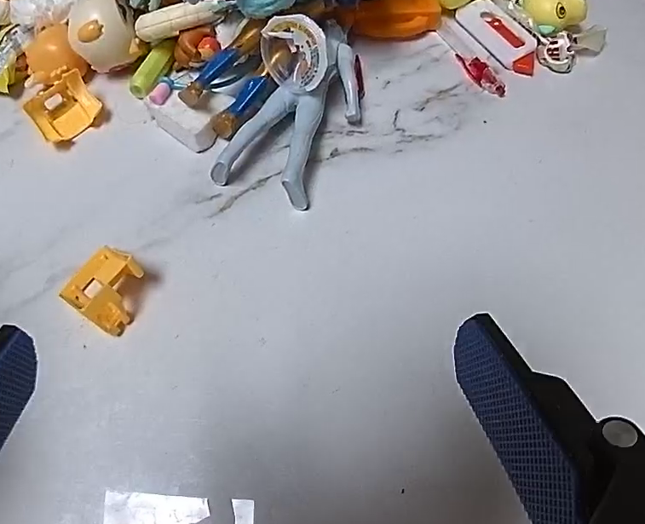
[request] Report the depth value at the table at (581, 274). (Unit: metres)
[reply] 0.274 metres
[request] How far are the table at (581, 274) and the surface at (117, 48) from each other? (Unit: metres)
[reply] 0.329 metres
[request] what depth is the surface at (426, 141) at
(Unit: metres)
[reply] 0.318 metres
